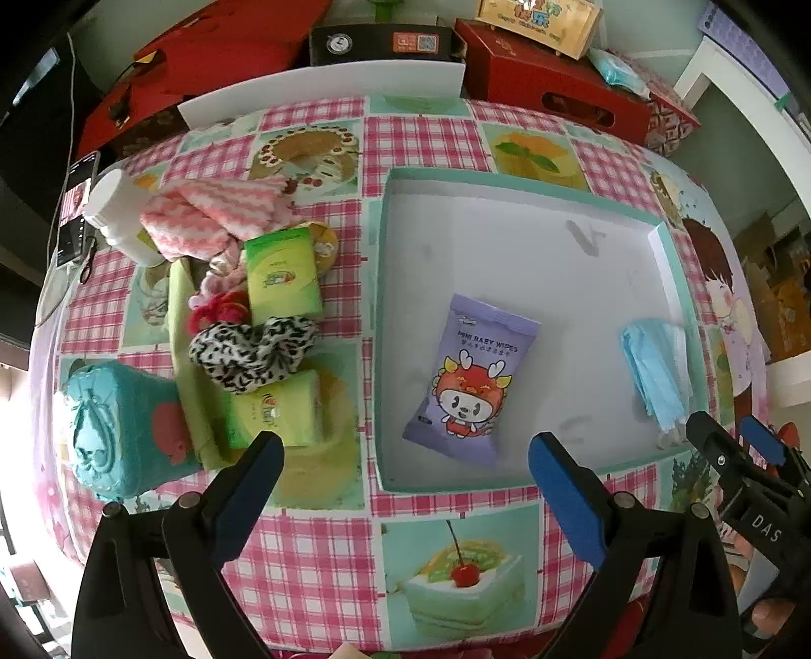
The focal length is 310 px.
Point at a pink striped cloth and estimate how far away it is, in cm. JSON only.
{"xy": [195, 218], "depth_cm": 19.1}
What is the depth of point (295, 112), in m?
0.267
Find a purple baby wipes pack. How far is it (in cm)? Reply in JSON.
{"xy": [485, 341], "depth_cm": 19.5}
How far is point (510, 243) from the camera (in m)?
0.233
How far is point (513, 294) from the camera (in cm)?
22.2
